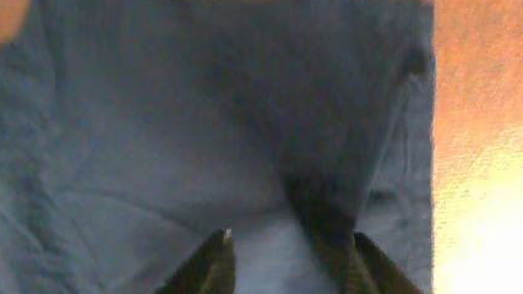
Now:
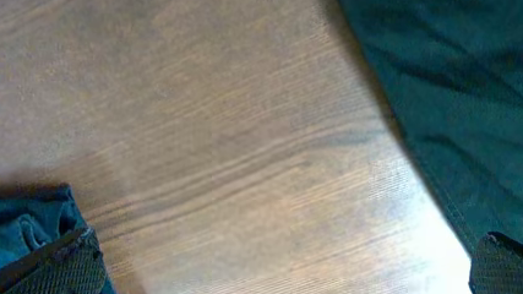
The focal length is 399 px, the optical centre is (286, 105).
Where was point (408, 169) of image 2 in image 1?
out of view
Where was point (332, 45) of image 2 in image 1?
out of view
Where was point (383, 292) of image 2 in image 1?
out of view
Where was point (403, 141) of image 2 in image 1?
out of view
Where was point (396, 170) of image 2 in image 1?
out of view
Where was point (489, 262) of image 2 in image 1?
on the gripper
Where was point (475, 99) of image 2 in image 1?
out of view
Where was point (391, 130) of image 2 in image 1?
out of view
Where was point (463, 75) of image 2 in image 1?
out of view
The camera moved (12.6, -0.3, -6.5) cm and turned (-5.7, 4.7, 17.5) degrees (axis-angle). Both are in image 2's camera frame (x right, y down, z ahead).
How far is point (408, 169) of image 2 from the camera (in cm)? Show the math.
In image 1: out of view, so can't triangulate
Estimated depth ≈ 28.1 cm
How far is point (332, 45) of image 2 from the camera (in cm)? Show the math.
In image 1: out of view, so can't triangulate
Estimated depth ≈ 27.2 cm
